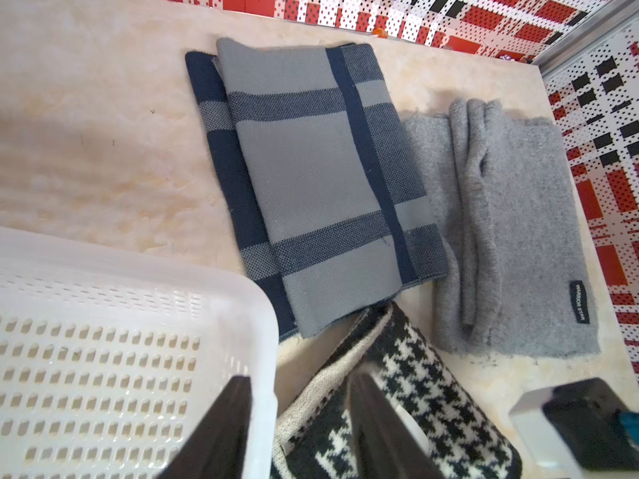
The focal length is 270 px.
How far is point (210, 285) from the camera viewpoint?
157 millimetres

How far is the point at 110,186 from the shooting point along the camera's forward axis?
230 millimetres

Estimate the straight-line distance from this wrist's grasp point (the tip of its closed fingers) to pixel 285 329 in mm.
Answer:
161

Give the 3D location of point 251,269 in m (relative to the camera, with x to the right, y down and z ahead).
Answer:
(-0.067, 0.027, 0.255)

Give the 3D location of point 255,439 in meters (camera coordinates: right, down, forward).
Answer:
(-0.037, 0.106, 0.150)

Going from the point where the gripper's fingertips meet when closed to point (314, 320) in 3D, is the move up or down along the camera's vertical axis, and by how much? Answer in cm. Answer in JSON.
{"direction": "down", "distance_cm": 2.3}

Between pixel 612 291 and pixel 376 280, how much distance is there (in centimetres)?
50.6

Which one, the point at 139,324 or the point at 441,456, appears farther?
the point at 441,456

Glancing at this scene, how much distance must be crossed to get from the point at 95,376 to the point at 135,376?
30 mm

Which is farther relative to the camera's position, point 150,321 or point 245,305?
point 150,321

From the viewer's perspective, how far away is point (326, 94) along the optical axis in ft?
1.036

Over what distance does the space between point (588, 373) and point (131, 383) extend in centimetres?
56.8

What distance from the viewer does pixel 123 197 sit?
0.233 metres

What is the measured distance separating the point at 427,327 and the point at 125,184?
1.162 ft

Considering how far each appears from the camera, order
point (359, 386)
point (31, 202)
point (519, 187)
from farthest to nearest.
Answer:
point (519, 187)
point (31, 202)
point (359, 386)

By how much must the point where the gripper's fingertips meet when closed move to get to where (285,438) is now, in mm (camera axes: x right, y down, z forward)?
(-24, 123, 153)

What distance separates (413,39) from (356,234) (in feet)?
1.148

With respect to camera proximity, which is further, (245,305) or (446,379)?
(446,379)

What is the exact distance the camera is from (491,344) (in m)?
0.312

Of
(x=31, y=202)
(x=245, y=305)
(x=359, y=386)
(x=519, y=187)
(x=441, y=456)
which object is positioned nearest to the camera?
(x=359, y=386)

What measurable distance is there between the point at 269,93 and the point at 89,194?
19.8 centimetres

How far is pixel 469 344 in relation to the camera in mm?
318

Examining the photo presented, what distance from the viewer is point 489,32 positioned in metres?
0.471

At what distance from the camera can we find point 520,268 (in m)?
0.346

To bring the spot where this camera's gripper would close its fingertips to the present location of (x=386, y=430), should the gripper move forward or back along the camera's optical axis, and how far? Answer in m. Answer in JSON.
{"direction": "back", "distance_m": 0.025}

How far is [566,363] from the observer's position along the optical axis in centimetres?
39.8

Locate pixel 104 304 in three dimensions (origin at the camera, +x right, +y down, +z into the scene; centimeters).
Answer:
(-16.8, 4.8, 19.5)
